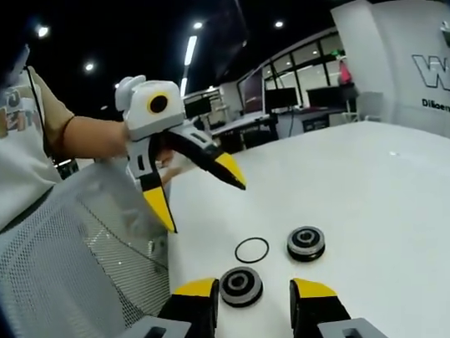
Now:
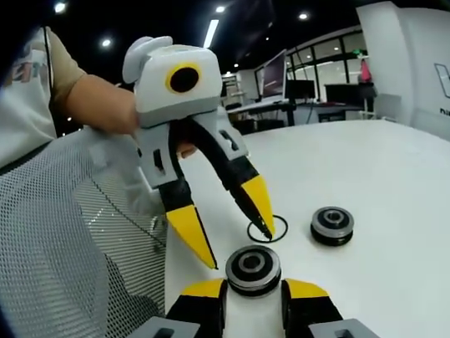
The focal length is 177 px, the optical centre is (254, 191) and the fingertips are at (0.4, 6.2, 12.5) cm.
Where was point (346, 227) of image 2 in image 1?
[317, 244]
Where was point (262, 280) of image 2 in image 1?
[247, 294]
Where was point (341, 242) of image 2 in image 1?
[314, 257]
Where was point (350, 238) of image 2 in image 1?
[322, 252]
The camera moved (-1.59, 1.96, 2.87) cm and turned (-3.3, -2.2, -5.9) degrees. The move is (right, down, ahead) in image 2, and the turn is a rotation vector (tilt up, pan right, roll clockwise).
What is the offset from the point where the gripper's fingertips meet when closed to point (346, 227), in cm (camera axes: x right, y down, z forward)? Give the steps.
In image 1: (317, 244)
Lens distortion: too large to triangulate
Depth by eye ≈ 14.3 cm
Right of the camera ≈ 8.3 cm
Down from the camera ≈ 3.2 cm
Offset = (right, down, depth) - fingertips = (8.3, 3.2, 14.3) - (0.4, 6.2, 12.5) = (7.9, -3.0, 1.8) cm
Between the fingers? no
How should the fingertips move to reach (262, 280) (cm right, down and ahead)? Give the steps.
In image 1: (247, 294)
Lens distortion: too large to triangulate
Depth by eye ≈ 11.3 cm
Right of the camera ≈ 0.6 cm
Down from the camera ≈ 6.2 cm
Offset = (right, down, depth) - fingertips = (0.6, 6.2, 11.3) - (0.4, 6.2, 12.5) = (0.2, 0.0, -1.2) cm
Between the fingers? yes
